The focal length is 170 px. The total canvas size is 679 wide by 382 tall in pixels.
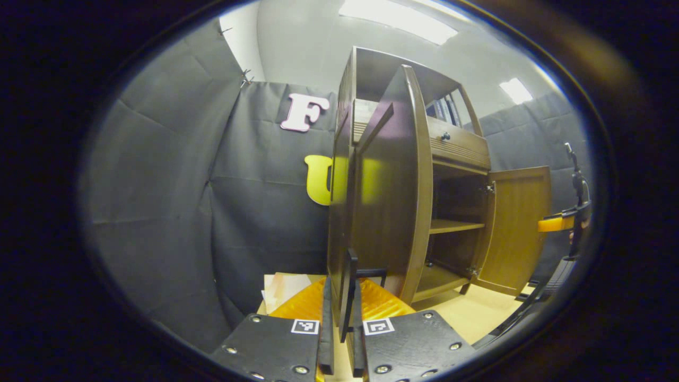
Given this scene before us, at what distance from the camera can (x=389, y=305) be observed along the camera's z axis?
0.079 metres

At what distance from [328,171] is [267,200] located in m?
0.415

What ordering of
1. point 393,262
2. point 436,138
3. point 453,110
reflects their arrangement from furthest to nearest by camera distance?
point 453,110
point 436,138
point 393,262

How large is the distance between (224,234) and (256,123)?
78.0 cm

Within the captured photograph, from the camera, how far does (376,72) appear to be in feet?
2.250

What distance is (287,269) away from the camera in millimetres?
863

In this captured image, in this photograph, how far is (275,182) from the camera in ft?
2.971

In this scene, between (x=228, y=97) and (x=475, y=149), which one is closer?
(x=475, y=149)

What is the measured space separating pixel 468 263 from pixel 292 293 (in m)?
0.769

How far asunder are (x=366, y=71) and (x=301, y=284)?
3.934ft

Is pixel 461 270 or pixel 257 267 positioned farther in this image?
pixel 257 267

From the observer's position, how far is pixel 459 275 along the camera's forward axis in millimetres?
573

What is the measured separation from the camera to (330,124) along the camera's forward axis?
1.072 meters

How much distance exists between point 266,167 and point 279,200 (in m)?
0.228

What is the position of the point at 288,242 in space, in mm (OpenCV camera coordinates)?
(-287, 321, 883)

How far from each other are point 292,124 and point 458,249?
128.0cm

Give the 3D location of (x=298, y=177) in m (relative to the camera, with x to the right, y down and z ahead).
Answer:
(-0.236, -0.099, 0.964)

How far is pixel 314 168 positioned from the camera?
1.009 metres

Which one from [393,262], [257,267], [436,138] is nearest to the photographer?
[393,262]

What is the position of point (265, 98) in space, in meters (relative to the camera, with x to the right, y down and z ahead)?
(-0.528, -0.760, 0.954)

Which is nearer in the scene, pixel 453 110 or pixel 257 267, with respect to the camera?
pixel 453 110

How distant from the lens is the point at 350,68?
486 mm

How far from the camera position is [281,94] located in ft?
3.314
